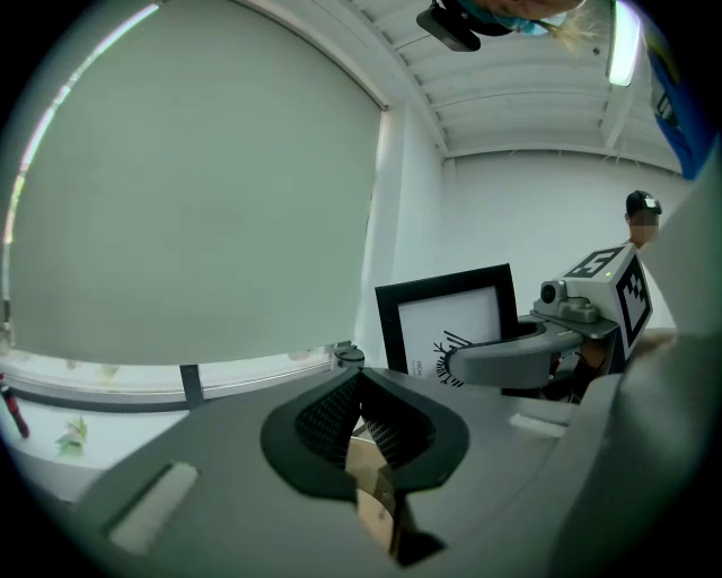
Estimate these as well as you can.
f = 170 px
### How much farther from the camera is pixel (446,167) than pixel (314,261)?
About 90.8cm.

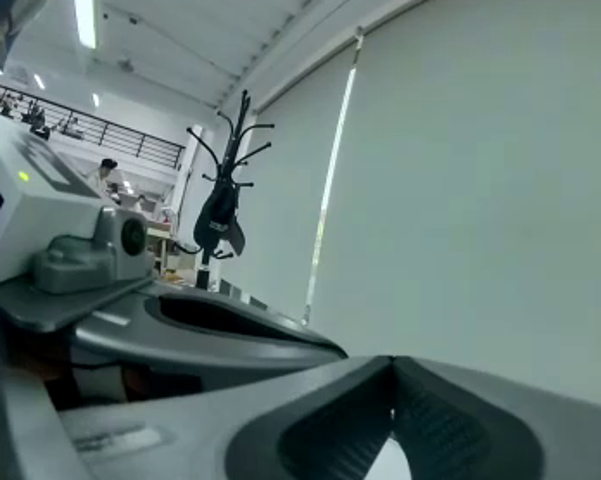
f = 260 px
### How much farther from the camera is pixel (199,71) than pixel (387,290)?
About 194.5cm.

